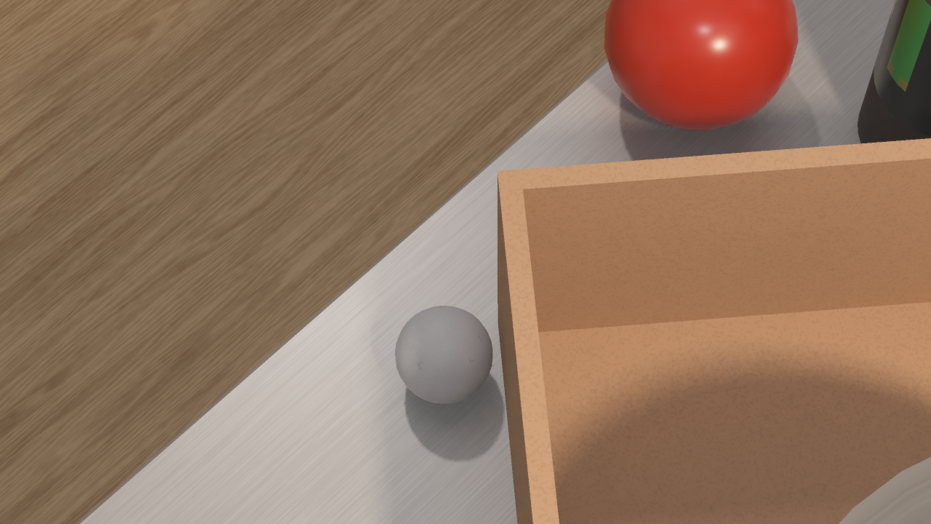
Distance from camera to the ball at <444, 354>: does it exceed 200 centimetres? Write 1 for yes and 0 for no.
0
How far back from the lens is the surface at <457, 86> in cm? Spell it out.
One hundred ninety centimetres.
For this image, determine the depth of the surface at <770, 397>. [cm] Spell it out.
Seventy-three centimetres.
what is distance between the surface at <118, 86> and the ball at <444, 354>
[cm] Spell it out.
One hundred twenty-eight centimetres.
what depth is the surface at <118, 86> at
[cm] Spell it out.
One hundred ninety-one centimetres.
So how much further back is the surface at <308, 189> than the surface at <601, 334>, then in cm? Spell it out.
One hundred ten centimetres.
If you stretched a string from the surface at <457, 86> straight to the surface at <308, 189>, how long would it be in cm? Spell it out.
Twenty centimetres.
